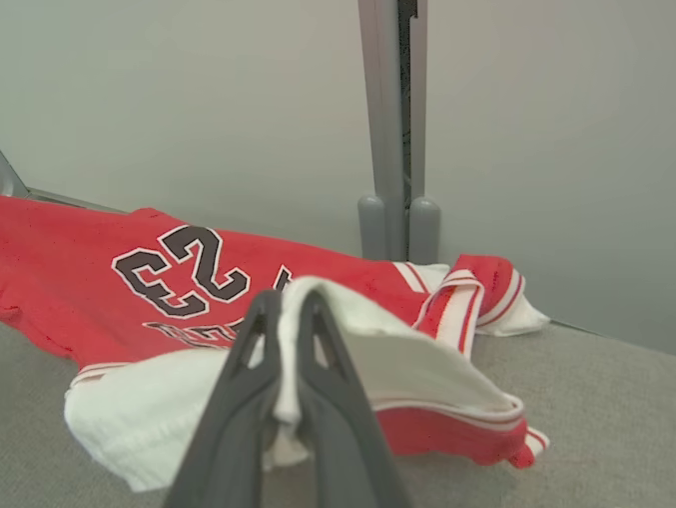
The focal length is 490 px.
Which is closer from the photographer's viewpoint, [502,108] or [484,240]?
[502,108]

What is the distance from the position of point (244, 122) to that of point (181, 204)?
297 millimetres

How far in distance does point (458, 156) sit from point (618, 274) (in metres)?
0.241

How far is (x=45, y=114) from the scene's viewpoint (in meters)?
0.943

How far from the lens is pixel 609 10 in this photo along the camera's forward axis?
443 millimetres

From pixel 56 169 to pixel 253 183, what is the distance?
57.5 centimetres

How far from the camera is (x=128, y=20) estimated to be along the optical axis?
0.680 metres

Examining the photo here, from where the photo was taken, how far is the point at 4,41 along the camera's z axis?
825 mm

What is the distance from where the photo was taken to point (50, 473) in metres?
0.291

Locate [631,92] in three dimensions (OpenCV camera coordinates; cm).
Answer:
(27.0, -14.9, 47.9)

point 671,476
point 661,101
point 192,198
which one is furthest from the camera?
point 192,198

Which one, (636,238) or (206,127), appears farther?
(206,127)

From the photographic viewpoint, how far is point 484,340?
0.354 m

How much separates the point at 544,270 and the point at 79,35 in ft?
2.529

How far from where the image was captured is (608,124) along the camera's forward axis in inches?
19.97

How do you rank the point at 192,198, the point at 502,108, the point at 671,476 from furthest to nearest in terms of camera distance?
the point at 192,198 → the point at 502,108 → the point at 671,476

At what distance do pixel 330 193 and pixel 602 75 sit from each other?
368mm

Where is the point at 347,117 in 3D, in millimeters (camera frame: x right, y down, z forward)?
(10, -170, 627)

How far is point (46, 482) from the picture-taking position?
28.7 cm

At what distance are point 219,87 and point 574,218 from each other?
0.491 m

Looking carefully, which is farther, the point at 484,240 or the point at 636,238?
the point at 484,240

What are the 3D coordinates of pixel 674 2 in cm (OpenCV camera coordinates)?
(27.1, -20.3, 42.0)

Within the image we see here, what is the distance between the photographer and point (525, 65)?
19.90 inches
